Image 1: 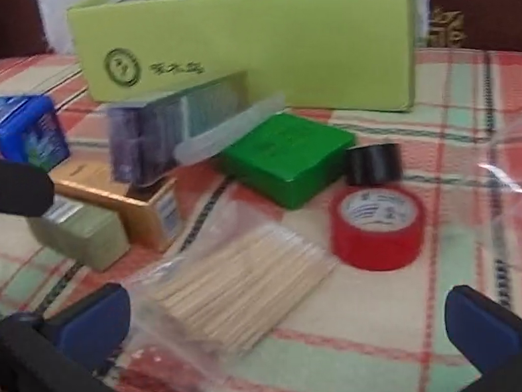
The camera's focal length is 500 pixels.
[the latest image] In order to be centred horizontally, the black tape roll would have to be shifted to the left.
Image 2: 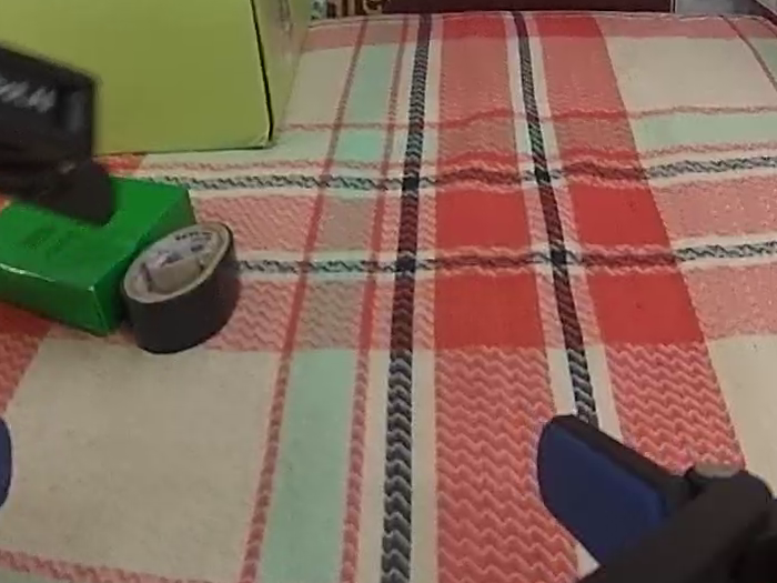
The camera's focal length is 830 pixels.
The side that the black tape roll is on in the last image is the left.
